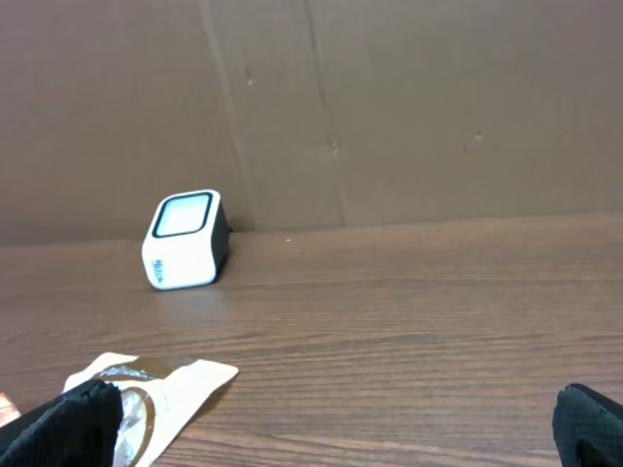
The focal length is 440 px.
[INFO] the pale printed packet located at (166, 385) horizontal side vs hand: left
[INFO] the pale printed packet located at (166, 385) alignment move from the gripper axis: 0.16 metres to the left; 0.21 metres down
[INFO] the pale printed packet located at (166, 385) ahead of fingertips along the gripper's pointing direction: 0.23 metres
